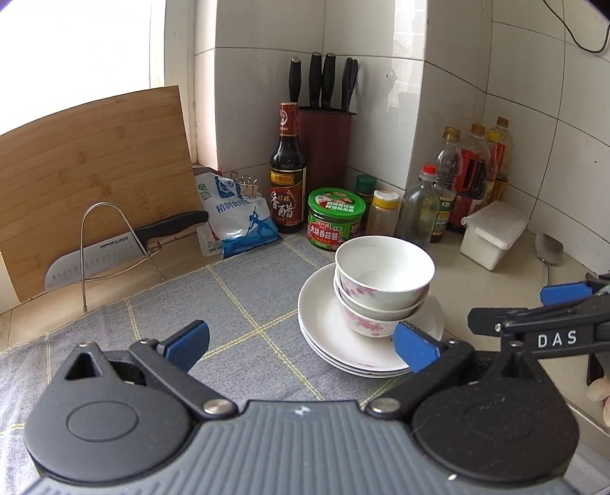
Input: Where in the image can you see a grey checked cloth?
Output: (236, 304)
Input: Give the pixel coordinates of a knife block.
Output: (326, 144)
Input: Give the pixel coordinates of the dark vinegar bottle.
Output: (288, 182)
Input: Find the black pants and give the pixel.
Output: not visible
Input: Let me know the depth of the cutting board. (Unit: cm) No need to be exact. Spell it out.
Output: thirty-two centimetres
